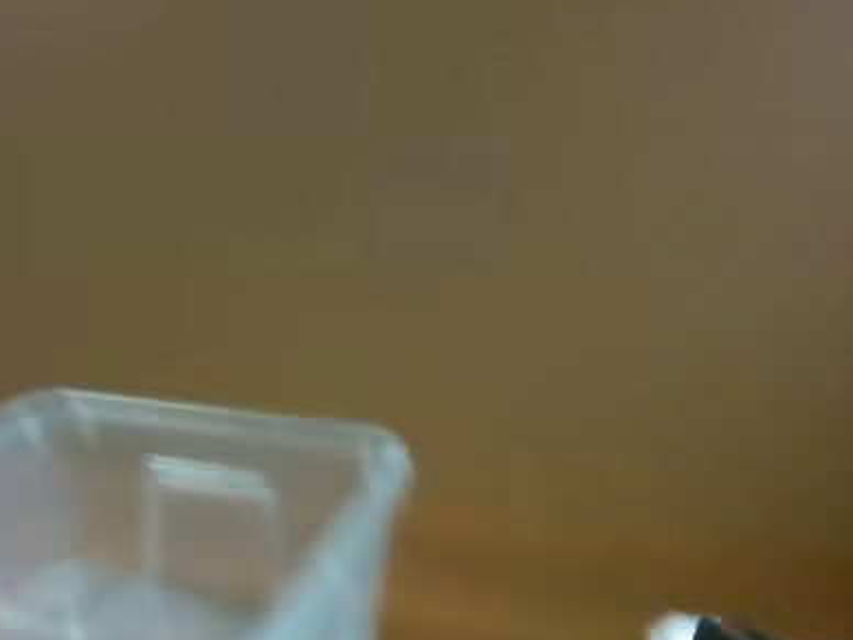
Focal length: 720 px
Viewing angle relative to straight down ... 79 deg
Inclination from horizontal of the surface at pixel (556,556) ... 0 deg
